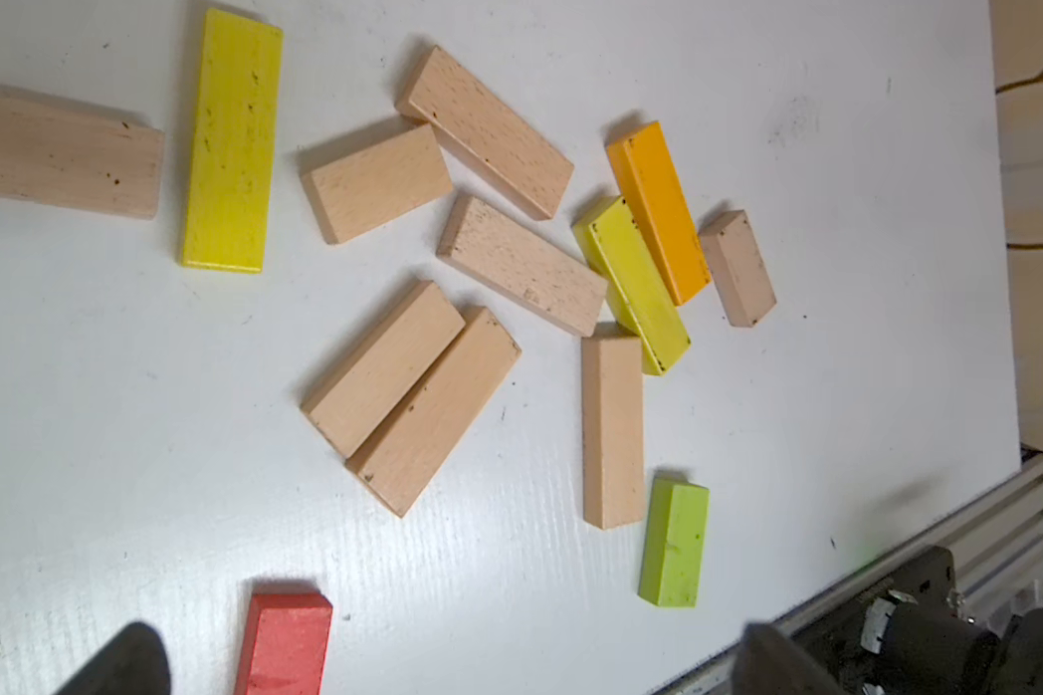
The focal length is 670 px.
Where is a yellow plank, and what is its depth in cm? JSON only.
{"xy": [233, 148], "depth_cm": 24.3}
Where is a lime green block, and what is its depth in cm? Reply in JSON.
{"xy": [678, 505], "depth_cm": 35.4}
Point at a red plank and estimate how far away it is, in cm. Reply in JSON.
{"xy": [287, 629], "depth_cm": 25.0}
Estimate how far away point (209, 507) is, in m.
0.250
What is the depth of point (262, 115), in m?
0.248
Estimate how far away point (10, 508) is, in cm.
21.9
